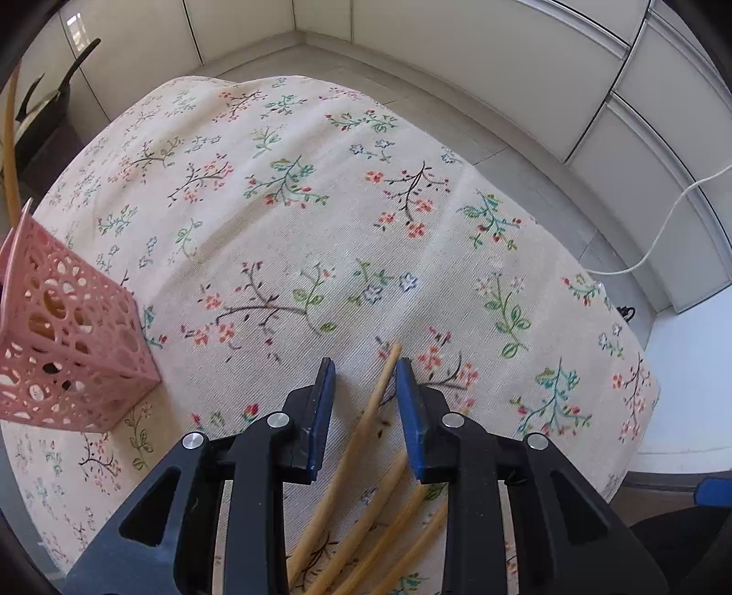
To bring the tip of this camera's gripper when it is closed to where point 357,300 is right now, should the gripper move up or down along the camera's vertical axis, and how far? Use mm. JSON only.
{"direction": "up", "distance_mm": 34}

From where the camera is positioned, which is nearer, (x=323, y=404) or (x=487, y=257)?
(x=323, y=404)

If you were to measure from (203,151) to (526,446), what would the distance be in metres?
0.264

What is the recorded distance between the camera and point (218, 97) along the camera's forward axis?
0.648 feet

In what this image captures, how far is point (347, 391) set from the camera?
119 mm

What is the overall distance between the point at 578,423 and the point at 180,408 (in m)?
0.211

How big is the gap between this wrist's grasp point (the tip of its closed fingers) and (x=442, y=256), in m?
0.070

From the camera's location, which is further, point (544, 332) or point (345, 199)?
point (345, 199)

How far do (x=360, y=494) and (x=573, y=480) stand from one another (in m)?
0.088

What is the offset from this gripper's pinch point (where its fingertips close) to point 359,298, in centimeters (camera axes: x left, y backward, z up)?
(0.3, -0.4, 3.5)

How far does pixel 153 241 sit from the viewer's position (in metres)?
0.146

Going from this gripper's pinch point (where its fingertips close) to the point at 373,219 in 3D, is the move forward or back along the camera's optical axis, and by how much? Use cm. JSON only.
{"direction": "forward", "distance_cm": 1.9}

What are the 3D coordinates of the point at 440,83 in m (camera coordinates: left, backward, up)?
(-0.194, -0.559, 0.561)

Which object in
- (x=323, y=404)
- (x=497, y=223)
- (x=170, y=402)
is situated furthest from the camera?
(x=497, y=223)

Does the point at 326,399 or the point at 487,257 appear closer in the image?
the point at 326,399

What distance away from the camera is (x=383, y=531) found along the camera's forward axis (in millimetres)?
96

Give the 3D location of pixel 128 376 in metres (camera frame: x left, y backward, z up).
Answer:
(0.111, -0.093, -0.036)

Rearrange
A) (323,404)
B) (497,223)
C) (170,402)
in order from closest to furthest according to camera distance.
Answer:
(323,404) → (170,402) → (497,223)

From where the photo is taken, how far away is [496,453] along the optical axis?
6.3 cm

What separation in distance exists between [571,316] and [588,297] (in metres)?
0.023

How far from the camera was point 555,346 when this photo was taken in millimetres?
126

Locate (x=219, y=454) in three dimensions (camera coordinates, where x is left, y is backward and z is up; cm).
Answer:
(4.4, -6.7, -4.7)

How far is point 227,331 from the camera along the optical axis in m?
0.127

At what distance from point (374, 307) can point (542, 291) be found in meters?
0.096

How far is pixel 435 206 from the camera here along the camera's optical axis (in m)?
0.154

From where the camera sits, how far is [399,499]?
0.102m

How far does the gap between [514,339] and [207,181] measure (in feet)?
0.703
